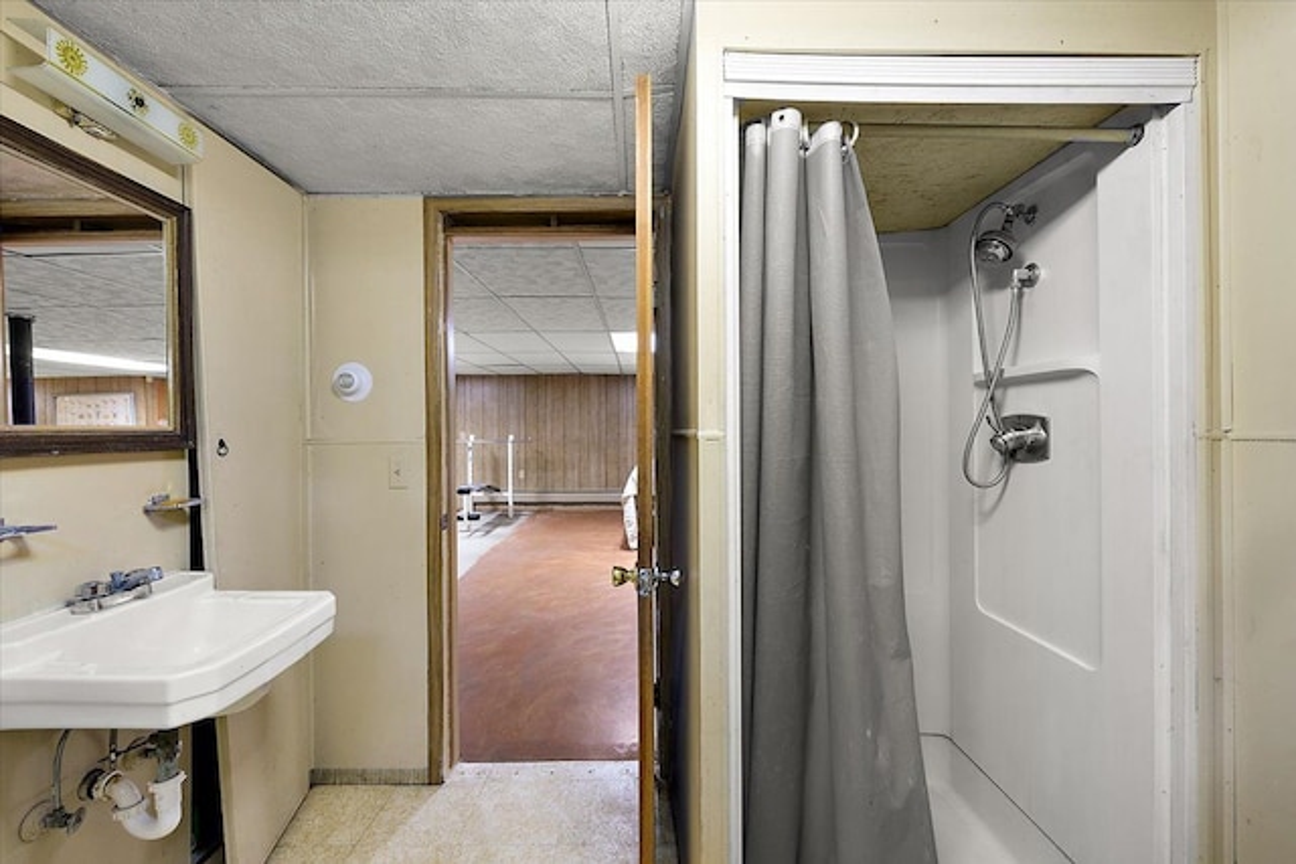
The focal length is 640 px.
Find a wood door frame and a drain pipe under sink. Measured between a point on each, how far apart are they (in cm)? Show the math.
Wood door frame: pixel (440, 411), depth ≈ 208.9 cm
Drain pipe under sink: pixel (158, 792), depth ≈ 139.2 cm
Gap across the image ≈ 93.0 cm
Depth gap = 208.9 - 139.2 = 69.7 cm
Distance = √(gap across the image² + depth gap²) = √(93.0² + 69.7²) = 116.2 cm
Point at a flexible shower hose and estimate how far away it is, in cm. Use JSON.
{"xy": [985, 363], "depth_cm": 174.2}
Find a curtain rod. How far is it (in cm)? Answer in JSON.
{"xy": [993, 132], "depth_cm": 136.1}
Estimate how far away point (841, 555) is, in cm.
130.7
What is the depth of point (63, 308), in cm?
136.8
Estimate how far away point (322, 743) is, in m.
2.06
